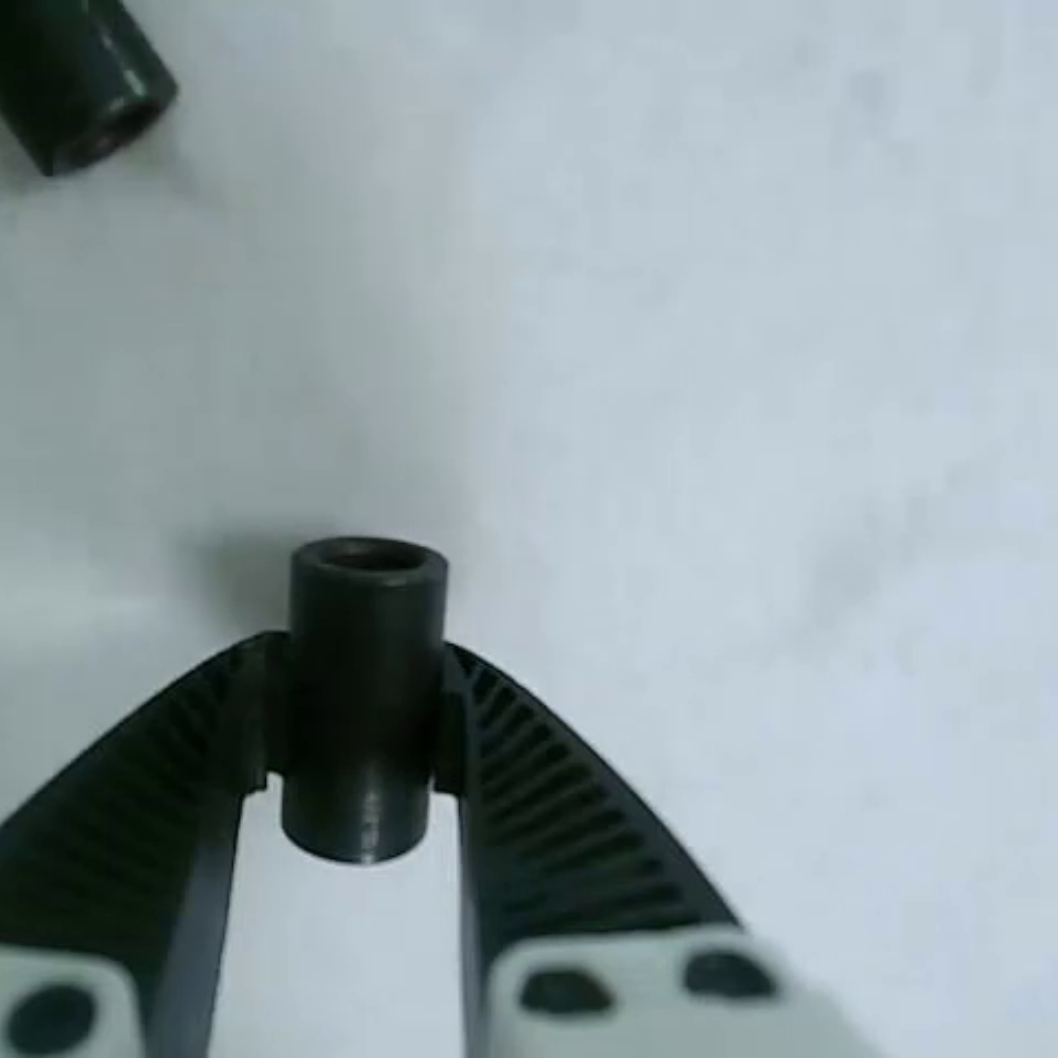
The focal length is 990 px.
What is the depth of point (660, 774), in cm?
14.1
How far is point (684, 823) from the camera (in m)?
0.14
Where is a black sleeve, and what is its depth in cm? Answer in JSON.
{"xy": [373, 609], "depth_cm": 11.4}
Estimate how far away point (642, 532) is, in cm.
12.9
